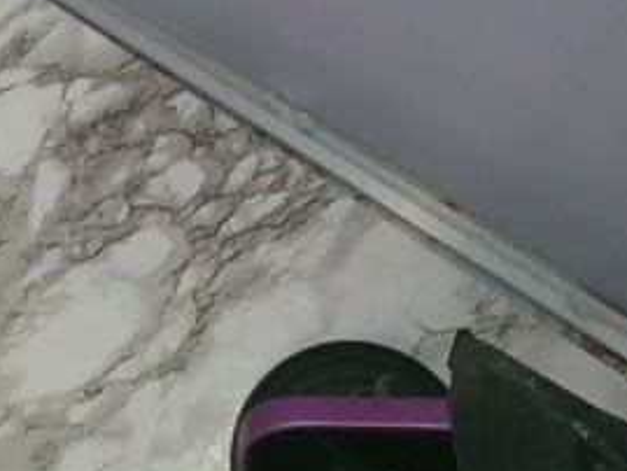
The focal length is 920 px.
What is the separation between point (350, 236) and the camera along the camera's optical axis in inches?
18.53

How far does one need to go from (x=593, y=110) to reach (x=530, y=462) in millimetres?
292

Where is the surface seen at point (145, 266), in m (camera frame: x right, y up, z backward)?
(-0.086, -0.016, -0.462)

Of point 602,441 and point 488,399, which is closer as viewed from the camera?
point 602,441

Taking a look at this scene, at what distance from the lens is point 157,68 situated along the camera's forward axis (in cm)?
50.7

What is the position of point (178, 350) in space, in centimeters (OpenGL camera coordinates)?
(-6.7, -5.7, -44.8)

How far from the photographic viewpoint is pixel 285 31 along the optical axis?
0.465 m

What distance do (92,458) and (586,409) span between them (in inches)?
13.93

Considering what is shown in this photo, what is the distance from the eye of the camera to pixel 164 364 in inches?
17.54

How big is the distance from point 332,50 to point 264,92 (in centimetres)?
6.6

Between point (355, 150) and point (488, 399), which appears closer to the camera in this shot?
point (488, 399)

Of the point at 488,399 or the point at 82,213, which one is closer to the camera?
the point at 488,399

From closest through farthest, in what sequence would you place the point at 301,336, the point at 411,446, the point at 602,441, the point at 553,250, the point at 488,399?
the point at 602,441 < the point at 488,399 < the point at 411,446 < the point at 301,336 < the point at 553,250

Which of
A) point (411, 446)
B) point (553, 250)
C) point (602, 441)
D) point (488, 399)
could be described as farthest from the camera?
point (553, 250)

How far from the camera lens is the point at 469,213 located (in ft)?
1.671

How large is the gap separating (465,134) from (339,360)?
124mm

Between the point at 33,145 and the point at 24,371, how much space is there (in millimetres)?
124

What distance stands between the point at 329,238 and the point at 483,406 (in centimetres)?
34.0

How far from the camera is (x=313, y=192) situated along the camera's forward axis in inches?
18.83

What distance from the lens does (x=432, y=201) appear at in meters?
0.508

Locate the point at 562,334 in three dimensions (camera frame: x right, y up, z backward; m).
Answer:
(0.120, -0.048, -0.459)

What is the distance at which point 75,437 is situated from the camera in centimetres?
43.2

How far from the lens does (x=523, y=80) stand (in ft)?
1.275
